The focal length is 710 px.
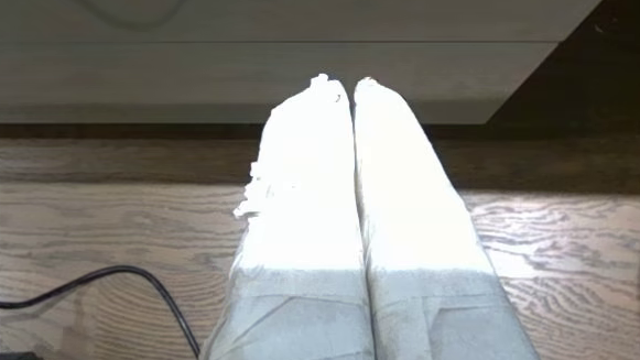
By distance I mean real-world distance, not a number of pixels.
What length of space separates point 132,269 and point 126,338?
81mm

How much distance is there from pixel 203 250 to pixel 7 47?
373mm

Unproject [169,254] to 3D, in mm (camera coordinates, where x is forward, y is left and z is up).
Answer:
(849, 182, -89)

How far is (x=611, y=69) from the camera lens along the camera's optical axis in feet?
2.900

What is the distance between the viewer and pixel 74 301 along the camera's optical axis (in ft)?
2.751

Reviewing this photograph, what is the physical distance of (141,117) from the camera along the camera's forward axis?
2.480ft

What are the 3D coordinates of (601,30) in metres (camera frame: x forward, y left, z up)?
(0.894, -0.352, 0.188)

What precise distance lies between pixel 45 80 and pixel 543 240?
1.897 ft

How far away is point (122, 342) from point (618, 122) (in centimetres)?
65.0

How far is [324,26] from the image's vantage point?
20.10 inches

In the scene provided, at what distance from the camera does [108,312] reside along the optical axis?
837mm

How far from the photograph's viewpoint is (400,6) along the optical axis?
47.6 cm

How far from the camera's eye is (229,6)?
47.4 centimetres

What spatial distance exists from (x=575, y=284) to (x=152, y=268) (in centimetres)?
49.6

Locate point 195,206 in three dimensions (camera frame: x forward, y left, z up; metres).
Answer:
(0.860, 0.152, -0.032)

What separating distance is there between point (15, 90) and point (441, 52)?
1.312 ft

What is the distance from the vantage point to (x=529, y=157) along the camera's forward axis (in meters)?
0.864

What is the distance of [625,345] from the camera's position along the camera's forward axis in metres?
0.830
